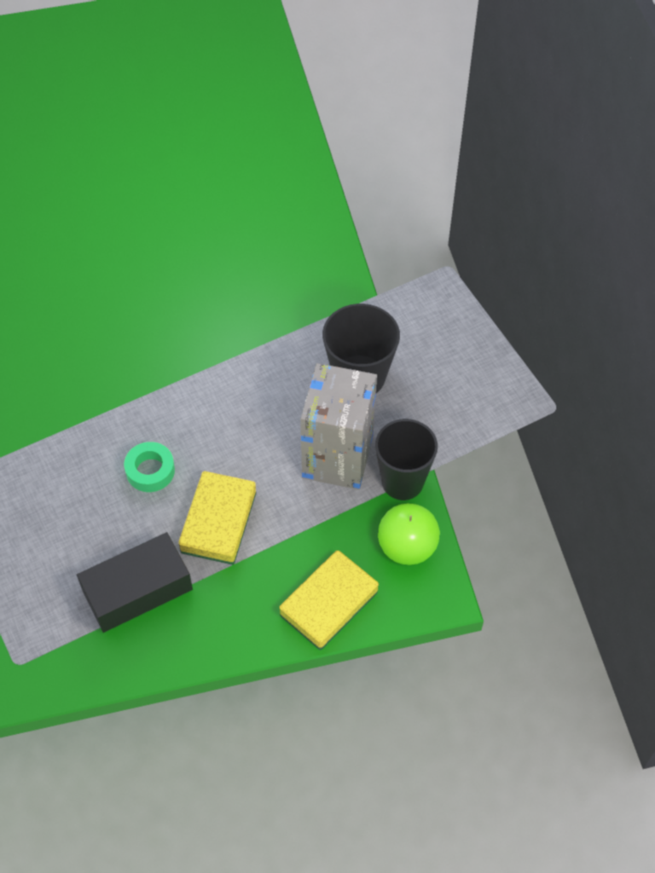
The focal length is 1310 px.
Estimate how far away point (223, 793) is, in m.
2.059
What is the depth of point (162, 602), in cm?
142.1
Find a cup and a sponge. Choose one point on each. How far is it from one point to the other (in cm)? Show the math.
Cup: at (405, 453), depth ≈ 150.1 cm
Sponge: at (217, 517), depth ≈ 145.5 cm
Offset across the image ≈ 22.3 cm
Depth offset = 150.1 − 145.5 = 4.6 cm
Total distance = √(offset across the image² + depth offset²) = √(22.3² + 4.6²) = 22.8 cm
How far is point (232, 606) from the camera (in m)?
1.426
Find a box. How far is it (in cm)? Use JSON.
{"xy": [338, 425], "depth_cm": 139.7}
